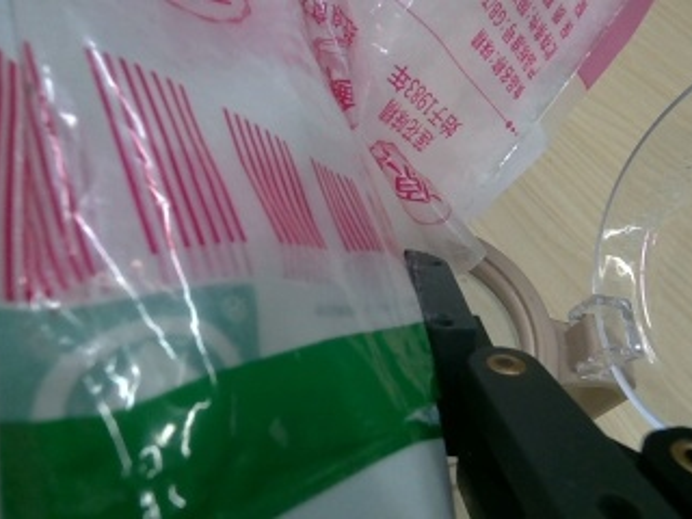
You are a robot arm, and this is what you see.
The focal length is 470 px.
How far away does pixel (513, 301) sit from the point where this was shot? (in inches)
Close to 5.3 inches.

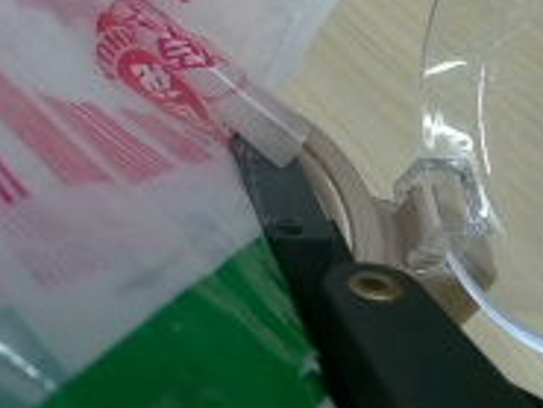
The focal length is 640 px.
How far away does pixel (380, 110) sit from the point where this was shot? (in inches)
Close to 10.6 inches.

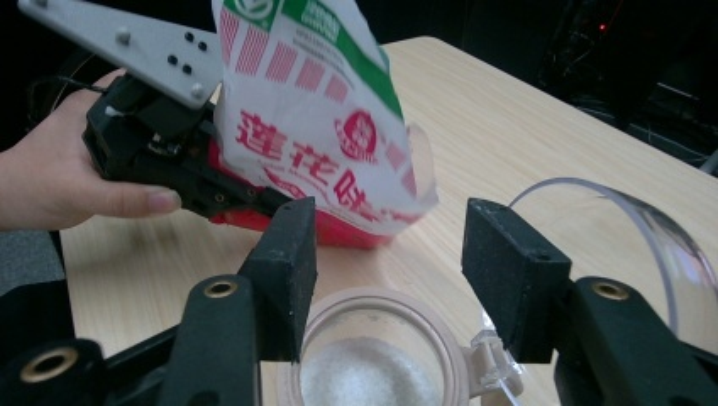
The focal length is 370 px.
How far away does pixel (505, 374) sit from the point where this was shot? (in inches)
Close to 5.7 inches.

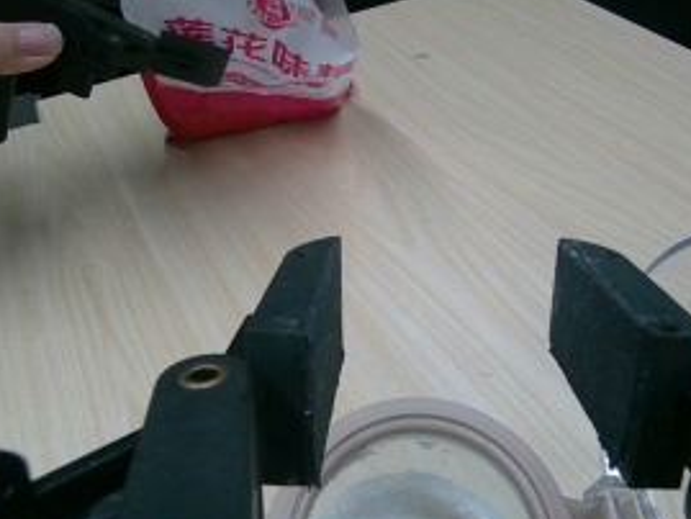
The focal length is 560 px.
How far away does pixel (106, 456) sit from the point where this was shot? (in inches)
Close to 2.7 inches.

